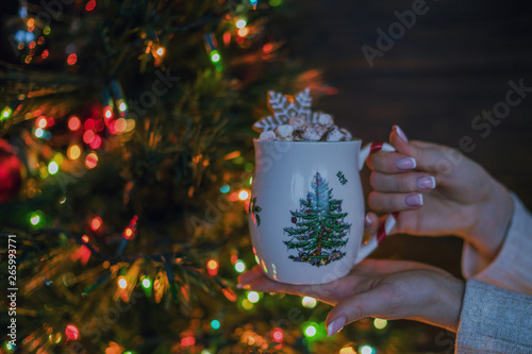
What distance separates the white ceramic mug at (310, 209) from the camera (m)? ~0.371 meters
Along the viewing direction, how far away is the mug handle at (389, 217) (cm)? ~41.9 centimeters
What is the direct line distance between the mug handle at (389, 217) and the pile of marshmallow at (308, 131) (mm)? ~104 millimeters
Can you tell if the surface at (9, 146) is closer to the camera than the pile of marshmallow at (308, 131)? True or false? False
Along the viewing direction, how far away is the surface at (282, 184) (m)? ~0.375 meters
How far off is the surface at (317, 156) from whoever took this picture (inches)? ~14.6 inches
